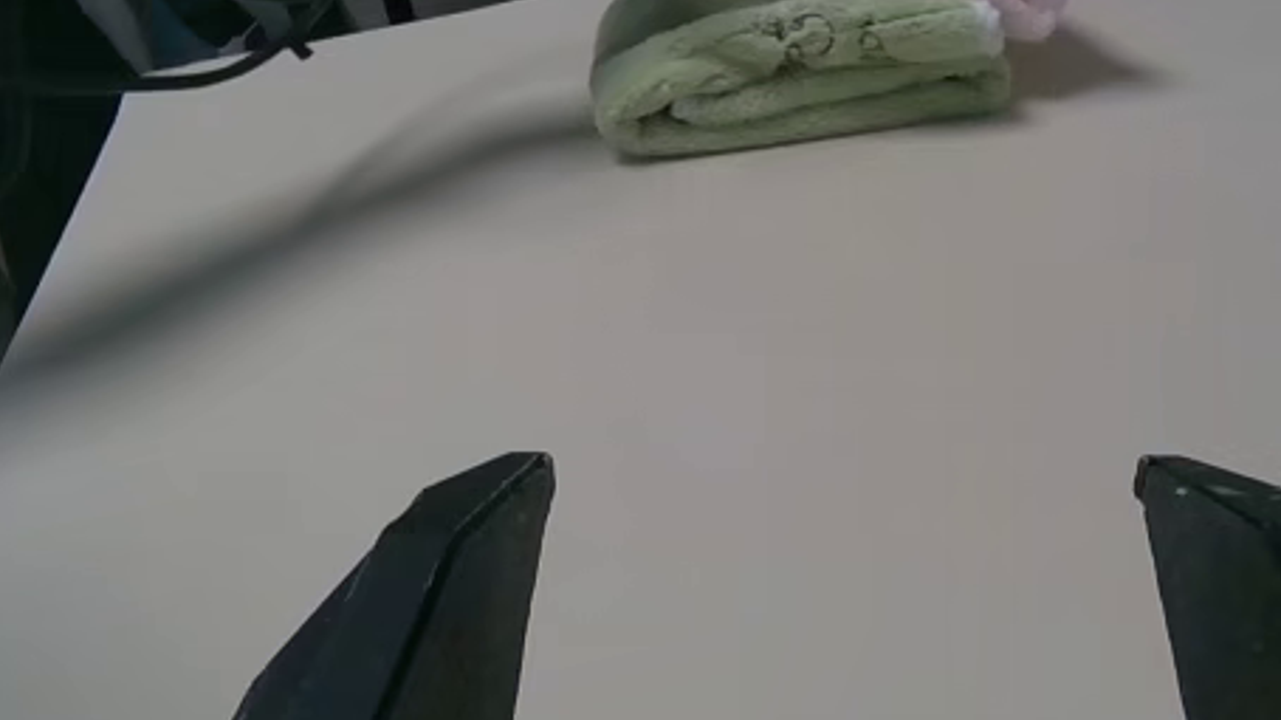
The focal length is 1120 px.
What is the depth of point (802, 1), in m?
0.452
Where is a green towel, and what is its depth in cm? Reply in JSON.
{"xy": [743, 46], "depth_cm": 44.9}
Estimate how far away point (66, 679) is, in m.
0.275
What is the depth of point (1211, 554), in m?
0.106
